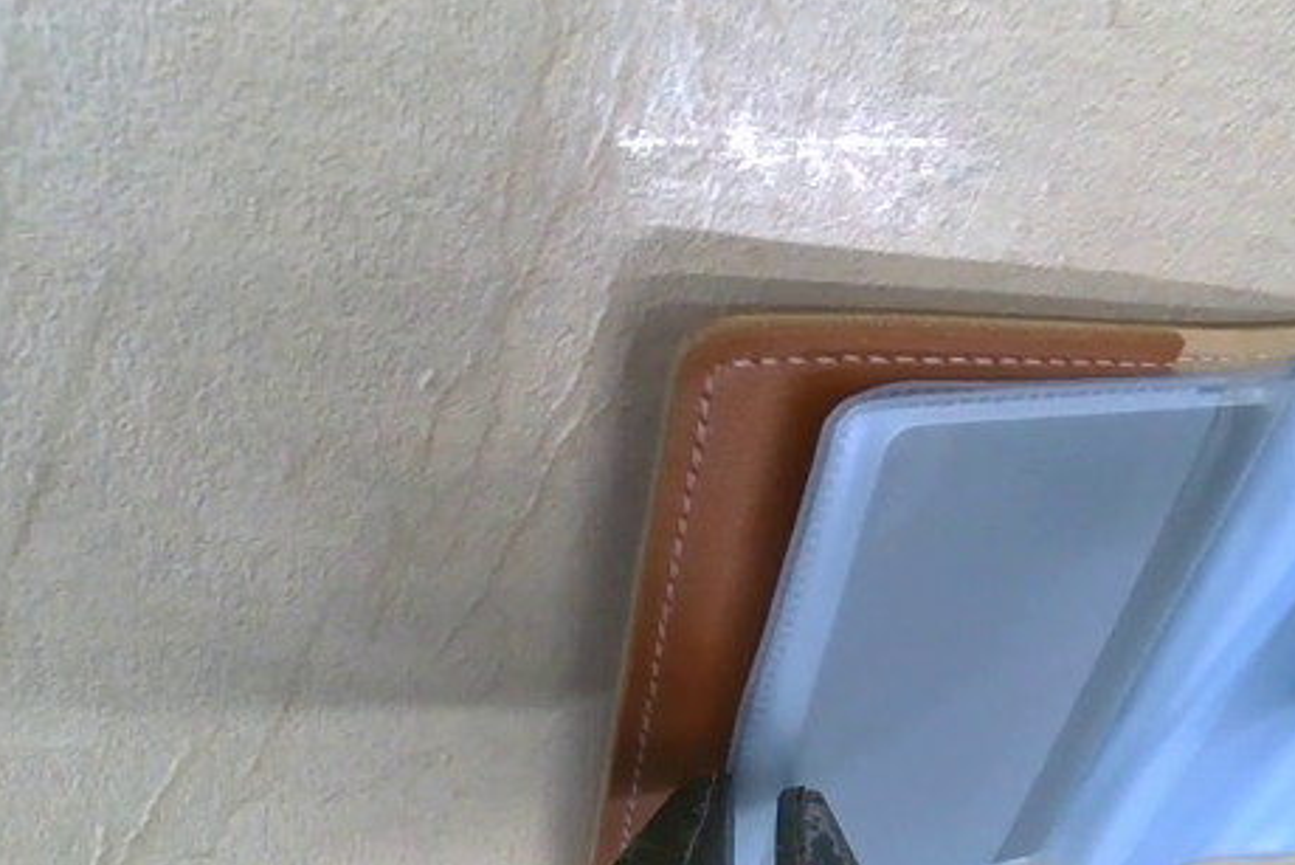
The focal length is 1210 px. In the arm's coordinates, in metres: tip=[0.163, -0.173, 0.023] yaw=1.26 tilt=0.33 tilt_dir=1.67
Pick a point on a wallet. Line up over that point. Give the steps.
Wallet: at (769, 370)
Going straight down, the gripper lands at: (733, 753)
Error right in the image ≈ 0.006 m
Error up in the image ≈ 0.054 m
Image right, in the arm's axes = (cos(yaw), sin(yaw)) = (cos(1.26), sin(1.26)) = (0.306, 0.952)
Image up, in the arm's axes = (-sin(yaw), cos(yaw)) = (-0.952, 0.306)
Move = error right × image right + error up × image up = 0.006 × (0.306, 0.952) + 0.054 × (-0.952, 0.306) = (-0.050, 0.022) m
Goal = tip + move = (0.163, -0.173) + (-0.050, 0.022) = (0.113, -0.151) m
Distance to move = √((-0.050)² + 0.022²) = 0.055 m
Lined up before moving (within 0.02 m)? 0.055 ≥ 0.02, so no
